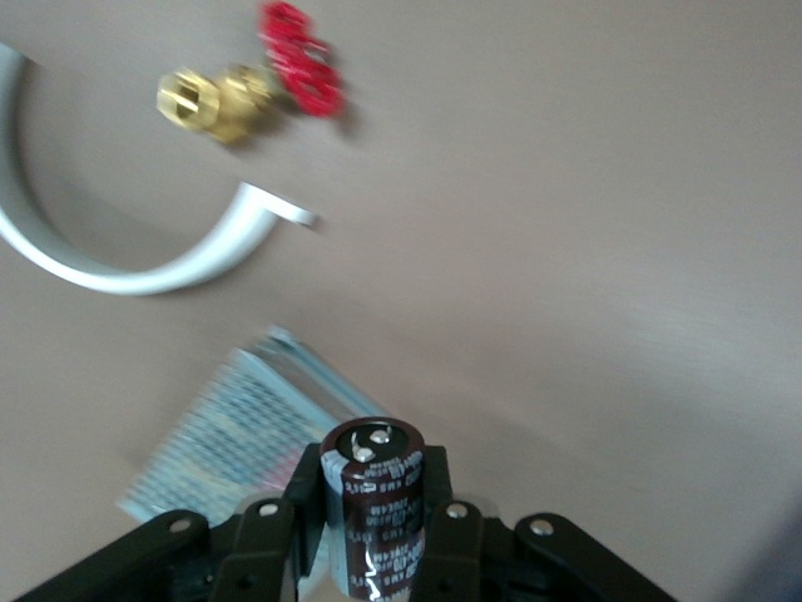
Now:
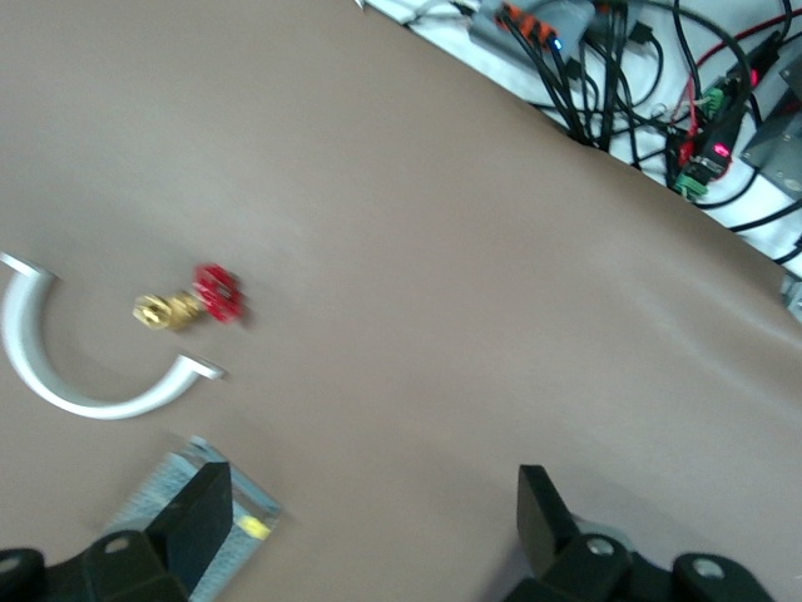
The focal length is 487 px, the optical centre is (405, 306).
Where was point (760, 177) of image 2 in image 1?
out of view
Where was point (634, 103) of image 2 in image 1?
out of view
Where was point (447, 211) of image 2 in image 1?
out of view
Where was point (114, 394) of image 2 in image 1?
[143, 256]
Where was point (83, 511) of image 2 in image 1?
[117, 435]
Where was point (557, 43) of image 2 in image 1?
out of view
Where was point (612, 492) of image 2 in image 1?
out of view
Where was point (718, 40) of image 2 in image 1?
out of view
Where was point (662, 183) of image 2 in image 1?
out of view
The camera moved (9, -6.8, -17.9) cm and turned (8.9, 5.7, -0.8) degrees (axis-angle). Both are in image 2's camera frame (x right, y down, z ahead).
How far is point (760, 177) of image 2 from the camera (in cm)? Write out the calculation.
Match in image 1: out of view, so can't triangulate
Estimated depth ~ 46.6 cm
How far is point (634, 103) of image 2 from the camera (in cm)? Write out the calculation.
Match in image 1: out of view, so can't triangulate
Estimated depth ~ 46.1 cm
